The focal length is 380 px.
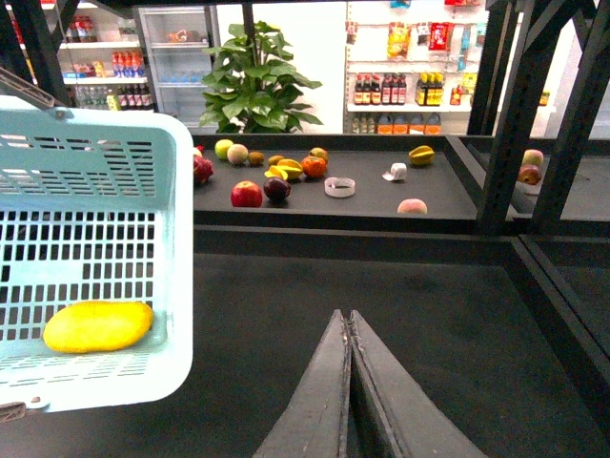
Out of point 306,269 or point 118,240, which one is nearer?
point 118,240

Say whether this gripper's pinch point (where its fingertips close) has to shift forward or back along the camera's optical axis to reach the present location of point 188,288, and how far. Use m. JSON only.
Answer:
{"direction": "forward", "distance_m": 0.279}

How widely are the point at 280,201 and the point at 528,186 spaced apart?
79.1 cm

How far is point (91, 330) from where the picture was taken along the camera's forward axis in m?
0.455

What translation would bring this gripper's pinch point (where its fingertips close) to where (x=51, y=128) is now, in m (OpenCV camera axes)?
(-0.263, -0.129, 0.279)

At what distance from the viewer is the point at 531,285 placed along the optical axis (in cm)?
72.2

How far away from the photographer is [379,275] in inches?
32.70

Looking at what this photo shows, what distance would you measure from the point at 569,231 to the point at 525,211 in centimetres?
11.8

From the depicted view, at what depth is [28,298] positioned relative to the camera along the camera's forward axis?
1.658ft

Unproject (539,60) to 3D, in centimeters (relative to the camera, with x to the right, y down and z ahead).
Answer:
(43.1, -31.8, 69.1)

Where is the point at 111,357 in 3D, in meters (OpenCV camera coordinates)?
(-0.230, 0.146, 0.445)

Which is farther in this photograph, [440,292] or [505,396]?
[440,292]

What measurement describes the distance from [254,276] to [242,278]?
0.028 metres

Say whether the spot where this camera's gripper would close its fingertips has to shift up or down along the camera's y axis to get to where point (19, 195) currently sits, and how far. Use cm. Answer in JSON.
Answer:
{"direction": "up", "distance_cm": 7.4}

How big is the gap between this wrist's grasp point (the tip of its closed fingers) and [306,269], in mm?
762

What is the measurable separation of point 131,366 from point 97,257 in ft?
0.689

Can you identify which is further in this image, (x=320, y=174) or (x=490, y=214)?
(x=320, y=174)

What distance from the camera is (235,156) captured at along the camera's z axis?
1445 mm

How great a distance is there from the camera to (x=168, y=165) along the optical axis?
1.473 ft

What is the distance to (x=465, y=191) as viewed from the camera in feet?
3.841

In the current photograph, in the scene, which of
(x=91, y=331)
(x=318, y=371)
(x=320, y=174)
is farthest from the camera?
(x=320, y=174)

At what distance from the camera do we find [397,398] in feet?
0.221

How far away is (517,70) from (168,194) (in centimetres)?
66.6

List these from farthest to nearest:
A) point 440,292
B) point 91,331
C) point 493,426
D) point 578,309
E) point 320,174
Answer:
point 320,174, point 440,292, point 578,309, point 493,426, point 91,331

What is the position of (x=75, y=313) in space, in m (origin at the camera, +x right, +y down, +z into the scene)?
(-0.281, 0.098, 0.461)

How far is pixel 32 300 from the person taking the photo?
495 millimetres

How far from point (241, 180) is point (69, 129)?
37.35 inches
